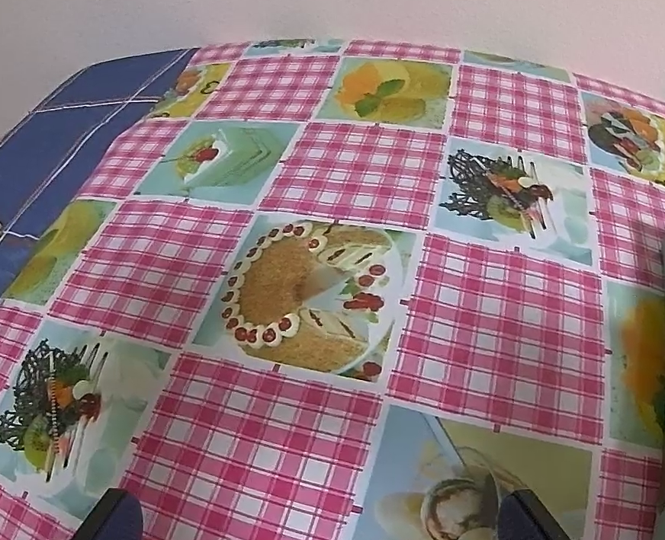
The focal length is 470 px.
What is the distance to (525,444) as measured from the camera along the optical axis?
21.5 centimetres

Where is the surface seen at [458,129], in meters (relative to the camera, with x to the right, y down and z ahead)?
(0.110, -0.128, 0.392)

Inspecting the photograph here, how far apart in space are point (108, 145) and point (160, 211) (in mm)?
157

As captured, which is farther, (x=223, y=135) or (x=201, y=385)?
(x=223, y=135)

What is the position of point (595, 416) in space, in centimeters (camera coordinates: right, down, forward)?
(14.6, 7.4, 22.0)

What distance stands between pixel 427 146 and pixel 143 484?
32.4cm

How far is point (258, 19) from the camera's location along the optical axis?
0.533 meters

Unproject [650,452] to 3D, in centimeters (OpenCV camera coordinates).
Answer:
(17.9, 9.1, 20.2)

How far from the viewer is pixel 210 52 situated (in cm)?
54.9

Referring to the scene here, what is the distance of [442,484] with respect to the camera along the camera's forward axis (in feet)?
0.675

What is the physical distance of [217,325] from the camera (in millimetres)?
280

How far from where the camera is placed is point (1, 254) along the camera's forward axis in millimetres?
359

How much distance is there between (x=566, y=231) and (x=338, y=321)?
0.590 ft

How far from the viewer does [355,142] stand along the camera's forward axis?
390 millimetres

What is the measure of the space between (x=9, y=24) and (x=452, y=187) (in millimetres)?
790

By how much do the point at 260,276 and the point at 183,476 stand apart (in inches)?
5.37

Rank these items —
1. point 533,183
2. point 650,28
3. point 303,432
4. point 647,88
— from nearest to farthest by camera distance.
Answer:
1. point 303,432
2. point 533,183
3. point 650,28
4. point 647,88

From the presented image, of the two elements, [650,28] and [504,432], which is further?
[650,28]

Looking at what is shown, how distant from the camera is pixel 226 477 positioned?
0.216m

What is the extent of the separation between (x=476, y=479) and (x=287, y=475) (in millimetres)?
95

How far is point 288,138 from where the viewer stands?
1.326 ft

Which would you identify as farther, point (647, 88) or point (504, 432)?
point (647, 88)

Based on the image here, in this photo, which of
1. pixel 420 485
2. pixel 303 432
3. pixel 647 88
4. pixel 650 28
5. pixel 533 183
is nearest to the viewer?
pixel 420 485
